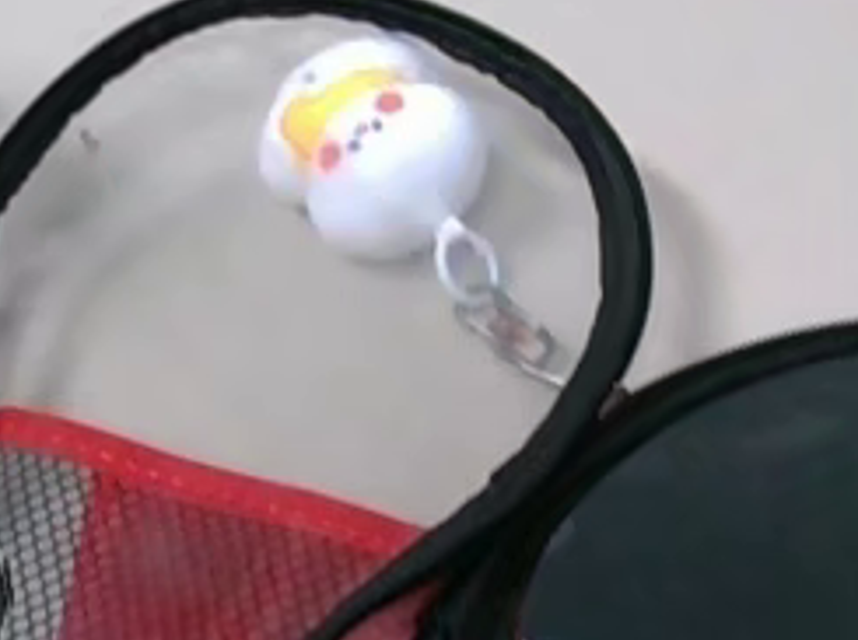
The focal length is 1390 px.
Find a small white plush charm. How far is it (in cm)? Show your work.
Location: (376, 145)
Opposite edges: (295, 71), (450, 218)
Span in pixels = sqrt((450 - 295)**2 + (218 - 71)**2) = 214 px
Physical span ~ 6.0 cm
Depth = focal length * physical span / span in pixels = 1390 * 6.0 / 214 = 39.0 cm
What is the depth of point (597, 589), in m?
0.292
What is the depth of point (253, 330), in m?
0.363
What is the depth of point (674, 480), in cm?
30.7
